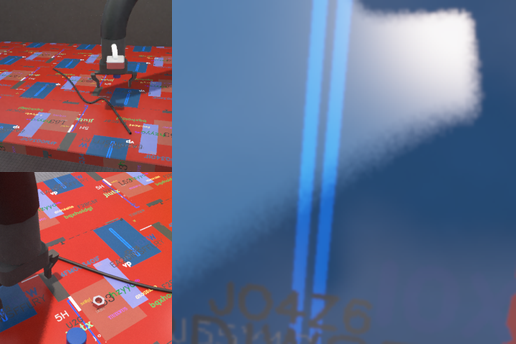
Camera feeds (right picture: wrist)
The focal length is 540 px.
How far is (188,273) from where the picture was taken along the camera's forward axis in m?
0.146

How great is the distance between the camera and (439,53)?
113 mm

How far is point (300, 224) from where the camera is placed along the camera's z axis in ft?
0.443

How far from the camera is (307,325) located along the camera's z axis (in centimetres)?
14.4

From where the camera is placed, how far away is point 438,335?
0.451 ft
